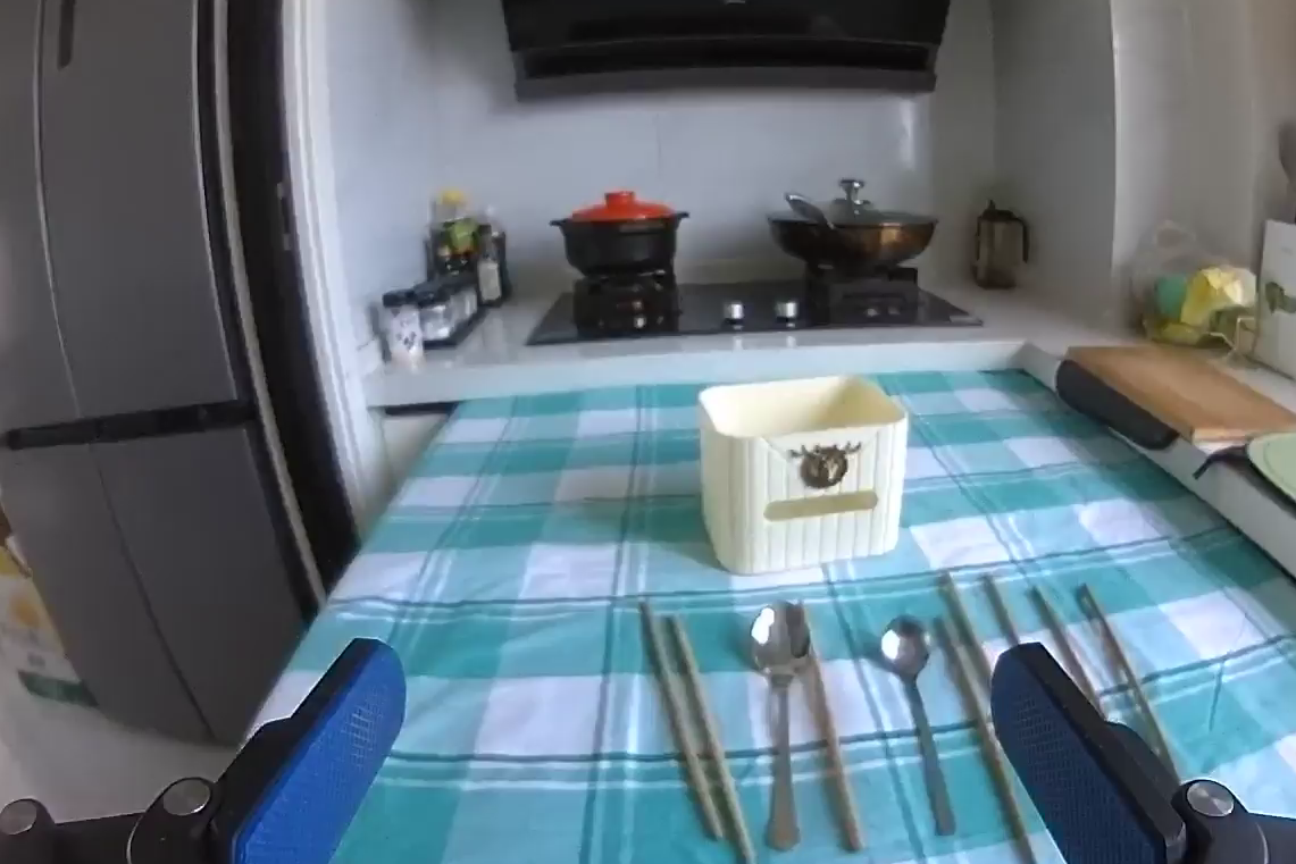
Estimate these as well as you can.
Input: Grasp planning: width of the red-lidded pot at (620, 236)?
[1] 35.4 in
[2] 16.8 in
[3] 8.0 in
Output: 3
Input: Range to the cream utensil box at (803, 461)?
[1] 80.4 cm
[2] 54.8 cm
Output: 2
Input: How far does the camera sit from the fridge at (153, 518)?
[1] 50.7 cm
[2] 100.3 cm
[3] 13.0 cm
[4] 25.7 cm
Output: 2
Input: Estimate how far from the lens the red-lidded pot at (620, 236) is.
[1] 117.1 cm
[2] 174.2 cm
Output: 1
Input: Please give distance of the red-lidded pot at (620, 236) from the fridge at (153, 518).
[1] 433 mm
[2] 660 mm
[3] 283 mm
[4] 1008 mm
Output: 4
